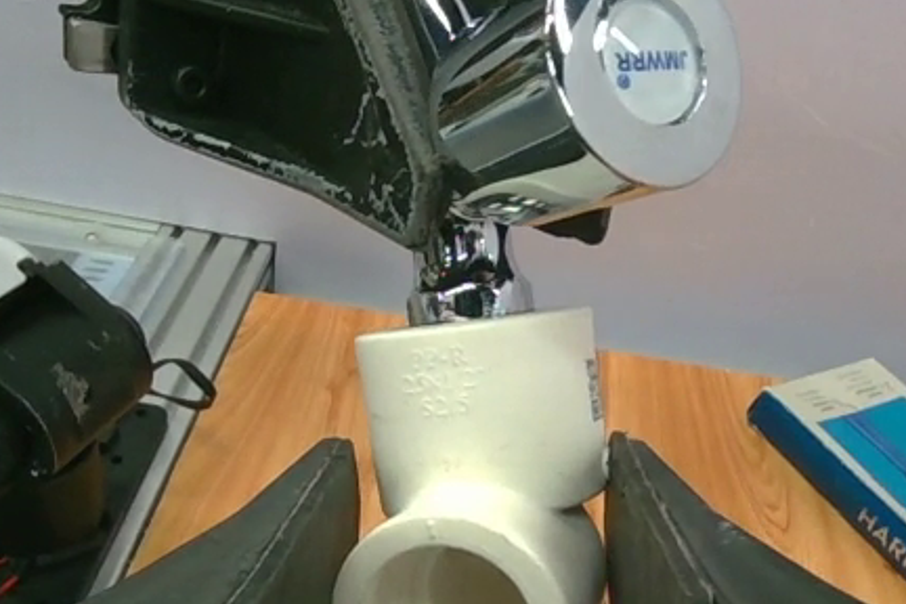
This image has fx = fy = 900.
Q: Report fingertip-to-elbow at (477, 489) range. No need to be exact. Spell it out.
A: One inch
